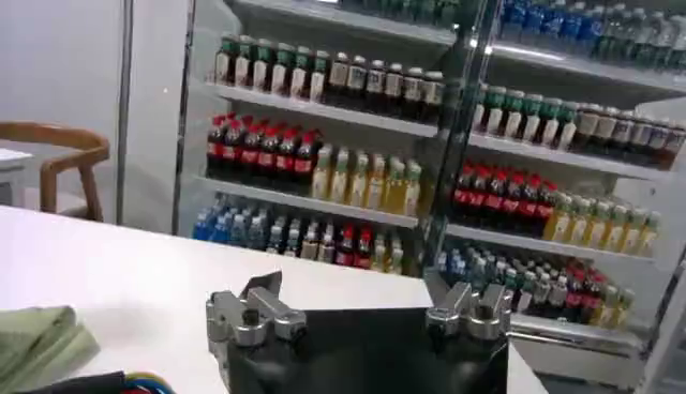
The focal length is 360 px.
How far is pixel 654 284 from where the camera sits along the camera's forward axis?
6.148 feet

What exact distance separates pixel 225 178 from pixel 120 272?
2.984 feet

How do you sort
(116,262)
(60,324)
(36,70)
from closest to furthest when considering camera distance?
(60,324), (116,262), (36,70)

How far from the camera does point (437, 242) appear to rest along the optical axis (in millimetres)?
1323

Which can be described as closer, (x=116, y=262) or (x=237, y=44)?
(x=116, y=262)

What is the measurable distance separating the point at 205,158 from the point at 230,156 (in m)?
0.127

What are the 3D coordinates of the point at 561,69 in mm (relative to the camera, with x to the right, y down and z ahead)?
(812, -511, 1333)

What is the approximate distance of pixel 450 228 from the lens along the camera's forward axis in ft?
4.537

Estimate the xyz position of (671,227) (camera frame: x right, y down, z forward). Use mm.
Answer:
(1627, 119, 1760)

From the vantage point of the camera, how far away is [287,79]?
52.75 inches

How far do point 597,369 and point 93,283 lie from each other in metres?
1.797

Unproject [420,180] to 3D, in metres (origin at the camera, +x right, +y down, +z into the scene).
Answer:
(0.296, -0.094, 1.427)

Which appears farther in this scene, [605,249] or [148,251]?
[605,249]

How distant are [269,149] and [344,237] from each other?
455mm

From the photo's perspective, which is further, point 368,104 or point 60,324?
point 368,104

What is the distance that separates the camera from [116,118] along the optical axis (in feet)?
6.278

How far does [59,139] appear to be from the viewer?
1.630 meters

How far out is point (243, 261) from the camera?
62.7 cm

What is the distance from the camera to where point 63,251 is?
1.786ft

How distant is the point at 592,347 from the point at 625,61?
1.132 metres

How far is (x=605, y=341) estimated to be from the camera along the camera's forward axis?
1431mm

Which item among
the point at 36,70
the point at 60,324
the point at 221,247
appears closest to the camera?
the point at 60,324

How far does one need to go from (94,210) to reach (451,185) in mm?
1497
